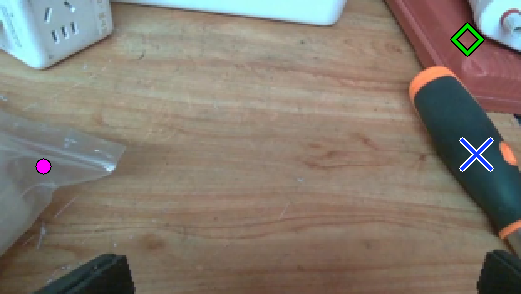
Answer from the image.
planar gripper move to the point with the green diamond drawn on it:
119 mm to the right, 16 mm up
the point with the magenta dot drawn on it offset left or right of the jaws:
108 mm to the left
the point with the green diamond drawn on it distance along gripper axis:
212 mm
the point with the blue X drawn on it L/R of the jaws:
Right
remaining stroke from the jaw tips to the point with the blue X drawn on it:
123 mm
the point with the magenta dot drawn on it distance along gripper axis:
56 mm
